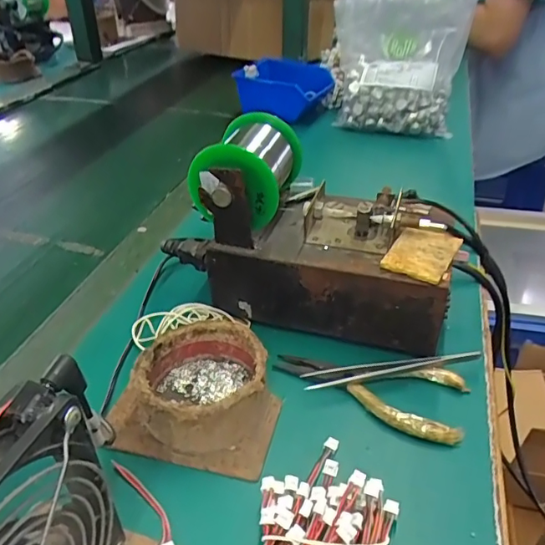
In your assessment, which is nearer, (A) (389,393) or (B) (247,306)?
(A) (389,393)

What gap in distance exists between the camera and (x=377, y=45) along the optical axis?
2.452ft

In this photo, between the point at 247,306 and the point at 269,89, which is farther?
the point at 269,89

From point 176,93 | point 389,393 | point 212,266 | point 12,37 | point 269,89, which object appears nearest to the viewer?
point 389,393

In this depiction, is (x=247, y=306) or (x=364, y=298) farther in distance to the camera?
(x=247, y=306)

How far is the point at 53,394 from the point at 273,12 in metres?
0.850

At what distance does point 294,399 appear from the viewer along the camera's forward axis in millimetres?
347

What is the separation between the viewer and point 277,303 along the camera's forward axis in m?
0.392

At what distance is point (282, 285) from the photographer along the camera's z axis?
0.380 metres

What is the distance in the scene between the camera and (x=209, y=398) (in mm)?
345

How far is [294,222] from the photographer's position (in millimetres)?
410

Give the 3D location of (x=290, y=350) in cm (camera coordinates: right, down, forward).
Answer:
(1.5, 6.4, 41.6)

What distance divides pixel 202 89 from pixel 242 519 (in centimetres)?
104.2

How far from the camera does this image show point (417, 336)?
368 mm

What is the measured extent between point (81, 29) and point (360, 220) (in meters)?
0.926

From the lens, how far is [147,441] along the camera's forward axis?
0.321 meters

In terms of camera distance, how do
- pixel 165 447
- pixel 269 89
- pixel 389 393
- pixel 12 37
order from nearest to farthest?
1. pixel 165 447
2. pixel 389 393
3. pixel 269 89
4. pixel 12 37

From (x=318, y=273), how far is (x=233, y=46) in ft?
2.591

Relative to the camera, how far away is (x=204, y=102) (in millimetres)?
1185

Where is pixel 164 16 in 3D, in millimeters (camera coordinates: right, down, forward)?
(-263, -622, 1230)

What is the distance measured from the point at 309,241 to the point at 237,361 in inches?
4.11

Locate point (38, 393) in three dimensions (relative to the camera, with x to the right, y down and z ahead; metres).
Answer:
(-0.089, 0.046, 0.193)

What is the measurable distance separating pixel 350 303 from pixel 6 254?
0.349m
